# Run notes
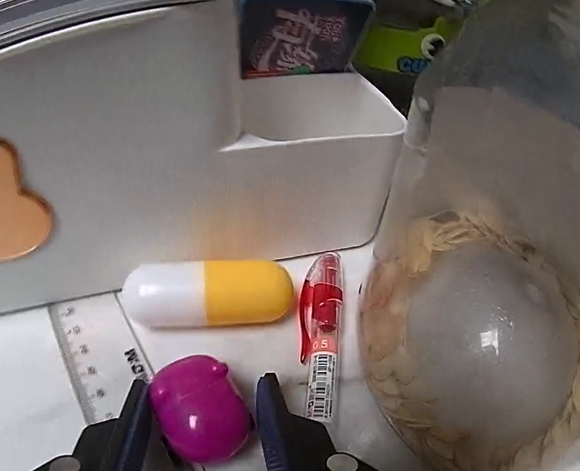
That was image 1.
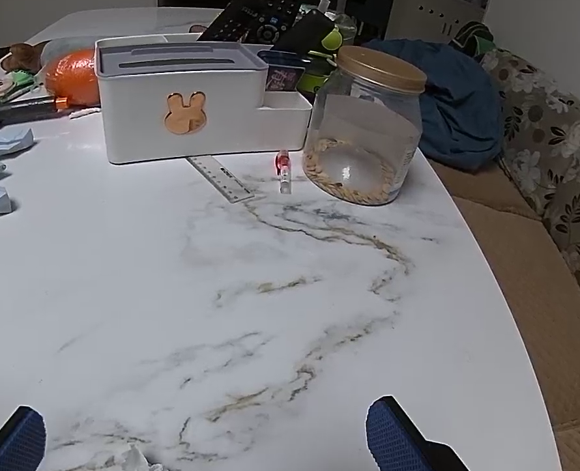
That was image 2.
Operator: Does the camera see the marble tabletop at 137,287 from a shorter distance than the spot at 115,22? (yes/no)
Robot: Yes
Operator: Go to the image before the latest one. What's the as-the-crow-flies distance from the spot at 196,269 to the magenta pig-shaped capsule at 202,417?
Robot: Around 0.051 m
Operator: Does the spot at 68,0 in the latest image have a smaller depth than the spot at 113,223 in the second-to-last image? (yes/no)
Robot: No
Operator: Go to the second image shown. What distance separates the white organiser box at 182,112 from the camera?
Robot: Around 0.381 m
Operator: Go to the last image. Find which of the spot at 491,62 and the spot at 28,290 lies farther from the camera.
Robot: The spot at 491,62
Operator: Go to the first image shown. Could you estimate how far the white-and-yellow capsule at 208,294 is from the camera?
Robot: Around 0.126 m
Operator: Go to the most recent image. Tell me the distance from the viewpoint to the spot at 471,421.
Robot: Around 0.256 m
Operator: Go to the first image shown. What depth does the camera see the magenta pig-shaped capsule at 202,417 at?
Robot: Around 0.098 m
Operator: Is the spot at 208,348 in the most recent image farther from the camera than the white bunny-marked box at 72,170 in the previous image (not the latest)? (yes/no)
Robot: Yes
